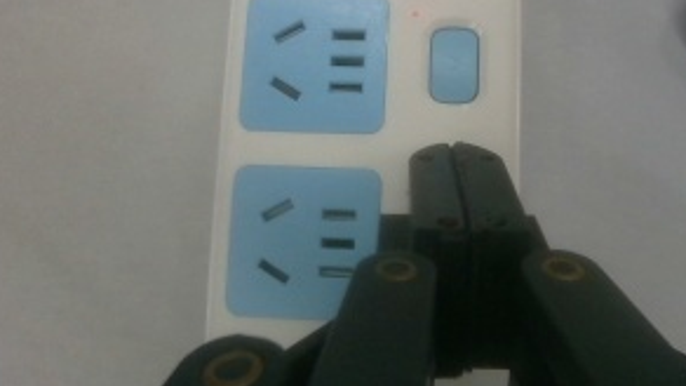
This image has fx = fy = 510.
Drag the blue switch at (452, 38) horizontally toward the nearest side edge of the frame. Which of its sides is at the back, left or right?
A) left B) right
A) left

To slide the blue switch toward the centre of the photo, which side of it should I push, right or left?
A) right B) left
A) right

